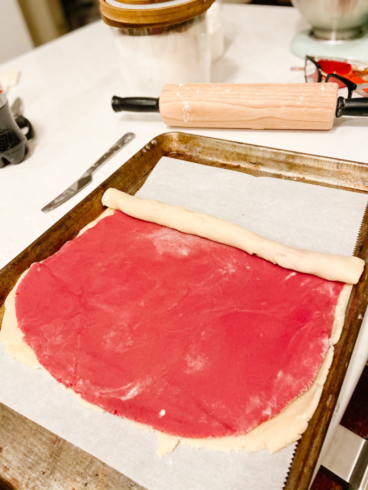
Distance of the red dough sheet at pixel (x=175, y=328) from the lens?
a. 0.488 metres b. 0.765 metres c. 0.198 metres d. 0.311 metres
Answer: a.
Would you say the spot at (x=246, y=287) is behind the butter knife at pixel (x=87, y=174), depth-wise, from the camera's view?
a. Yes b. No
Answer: b.
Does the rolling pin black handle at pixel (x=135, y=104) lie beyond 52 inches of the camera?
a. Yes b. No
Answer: b.
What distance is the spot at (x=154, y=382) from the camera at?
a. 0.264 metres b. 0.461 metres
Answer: b.
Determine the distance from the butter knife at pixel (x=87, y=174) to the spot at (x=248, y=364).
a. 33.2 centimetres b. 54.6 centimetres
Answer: a.
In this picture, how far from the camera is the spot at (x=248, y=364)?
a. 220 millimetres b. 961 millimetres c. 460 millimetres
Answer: c.
